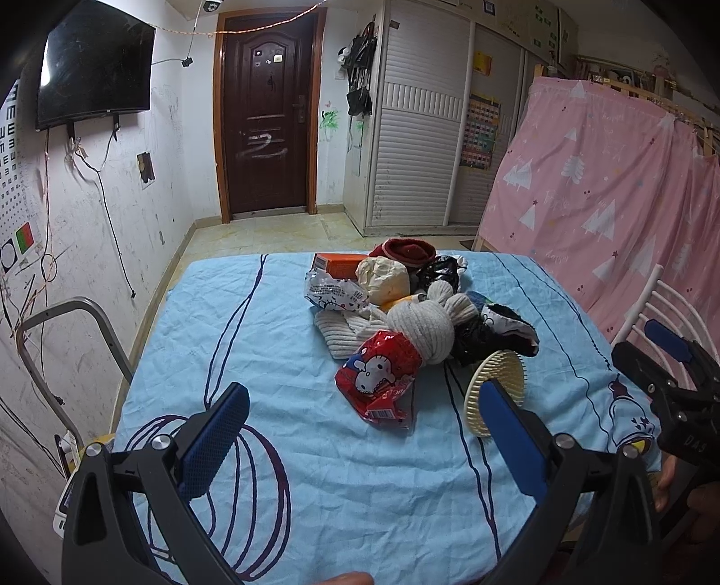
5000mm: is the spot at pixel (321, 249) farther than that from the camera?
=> No.
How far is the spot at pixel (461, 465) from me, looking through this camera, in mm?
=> 166mm.
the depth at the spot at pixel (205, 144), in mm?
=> 1773mm.
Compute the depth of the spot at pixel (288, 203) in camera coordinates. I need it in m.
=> 2.424m.
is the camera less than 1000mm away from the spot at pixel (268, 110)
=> No.
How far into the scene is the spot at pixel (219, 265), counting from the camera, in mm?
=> 341mm.
